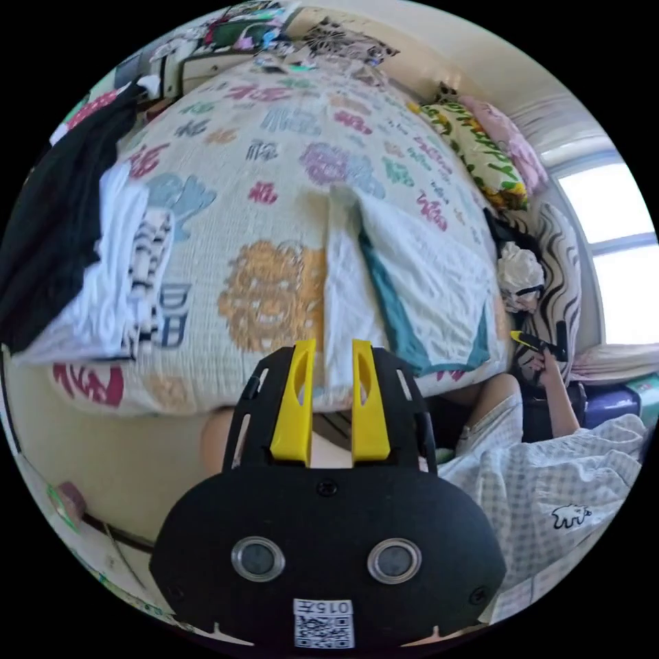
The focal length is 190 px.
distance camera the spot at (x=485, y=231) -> 22.7 in
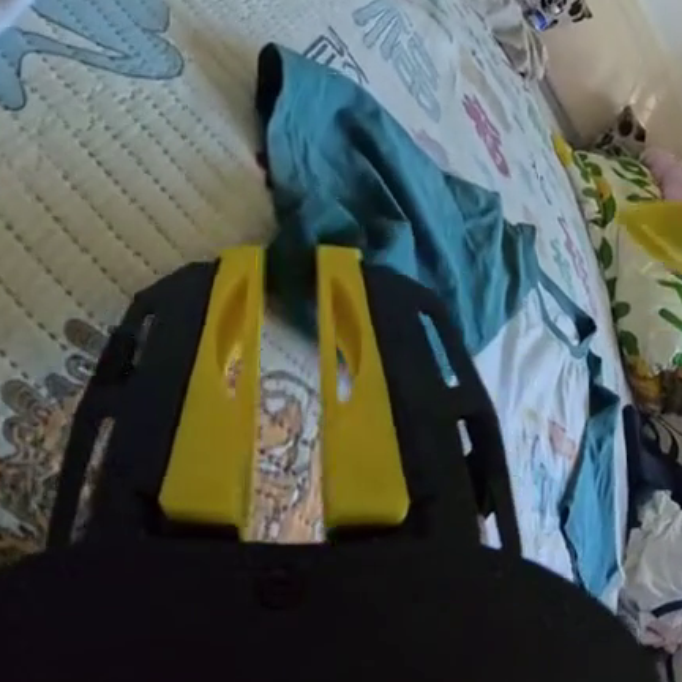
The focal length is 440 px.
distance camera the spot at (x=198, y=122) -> 6.5 in
